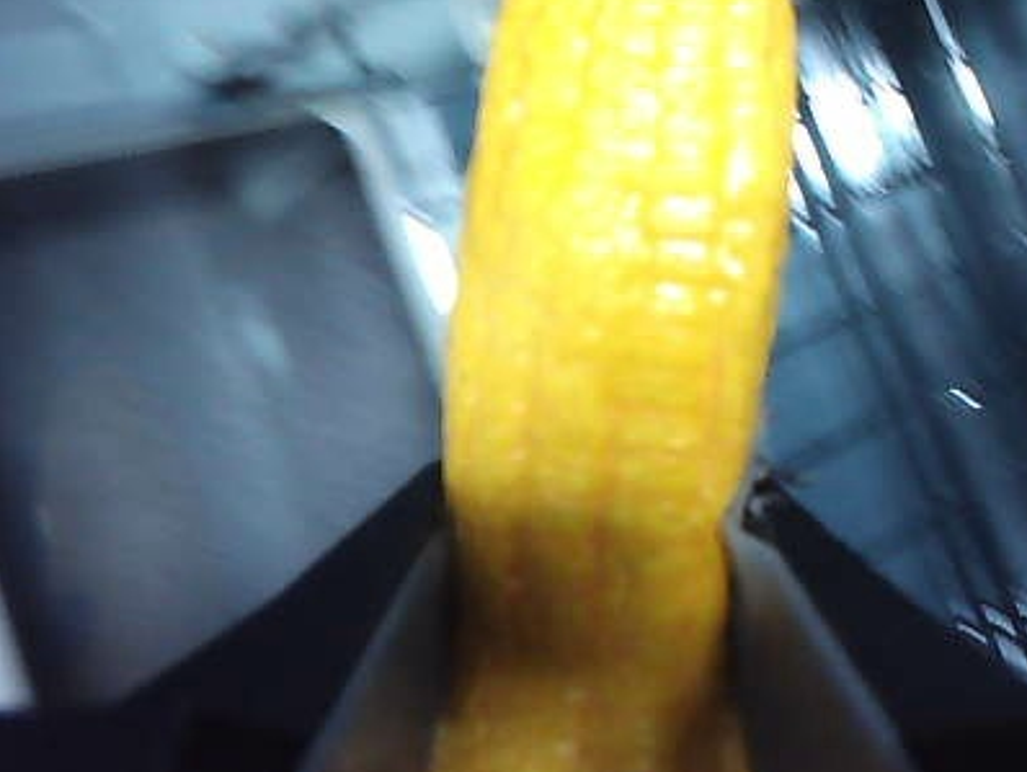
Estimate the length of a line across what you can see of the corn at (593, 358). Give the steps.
True size ≈ 3.0 cm
Edges: (451, 351), (765, 367)
Size in pixels = √((765 - 451)² + (367 - 351)²) = 314 px
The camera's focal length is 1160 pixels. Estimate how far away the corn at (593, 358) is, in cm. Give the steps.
Depth = focal length · true size / size in pixels = 1160 · 3.0 / 314 = 11.1 cm
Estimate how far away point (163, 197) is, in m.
0.252
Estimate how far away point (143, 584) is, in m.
0.228
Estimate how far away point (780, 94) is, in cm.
11.0
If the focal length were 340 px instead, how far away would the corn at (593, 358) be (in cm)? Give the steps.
Depth = focal length · true size / size in pixels = 340 · 3.0 / 314 = 3.2 cm
